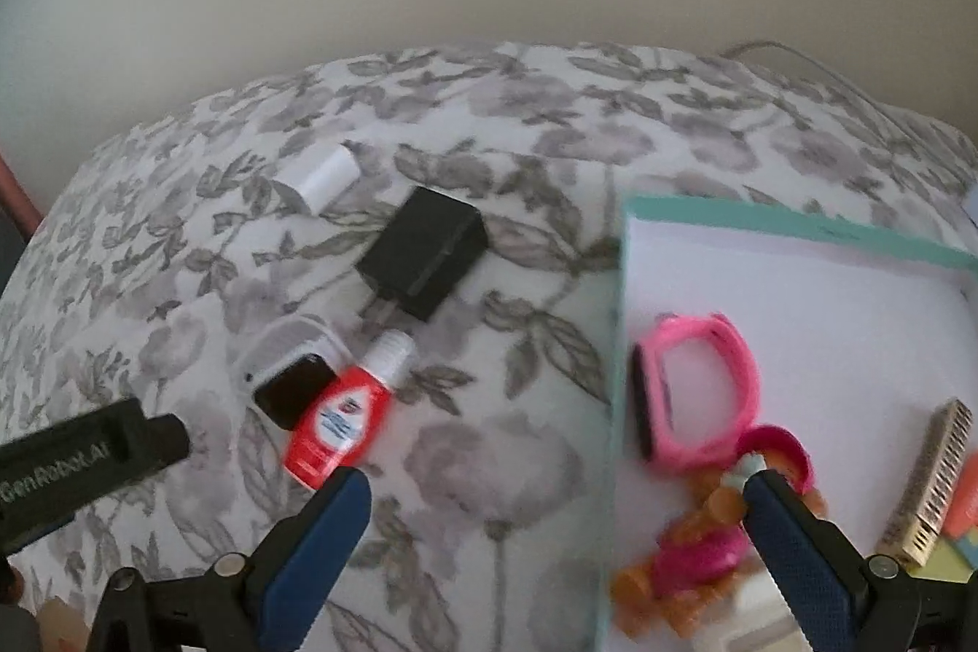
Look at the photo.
In standard image coordinates, where y grows downward, which of the black adapter or the pink watch has the larger y value? -> The pink watch
If the image were rotated 90 degrees clockwise, would the pink watch be below or above the black adapter? -> Below
Suppose a robot labels objects in order along a horizontal pass, and the black adapter gets an earlier label than the pink watch. Did it start at the left or right? -> Left
If the image is covered over from the bottom upward, is the pink watch hidden before the black adapter? -> Yes
